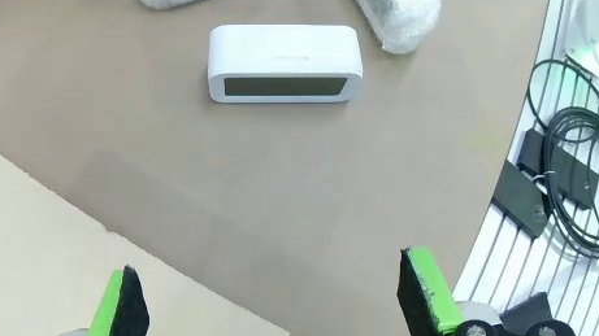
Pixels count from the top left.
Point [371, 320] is 0.00 meters above the table.
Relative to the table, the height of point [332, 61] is 0.07 meters.
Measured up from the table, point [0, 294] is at 0.11 meters.
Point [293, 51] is 0.07 meters above the table.
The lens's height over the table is 0.42 meters.
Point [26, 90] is 0.00 meters above the table.
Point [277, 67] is 0.07 meters above the table.
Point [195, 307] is 0.11 meters above the table.
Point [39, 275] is 0.11 meters above the table.
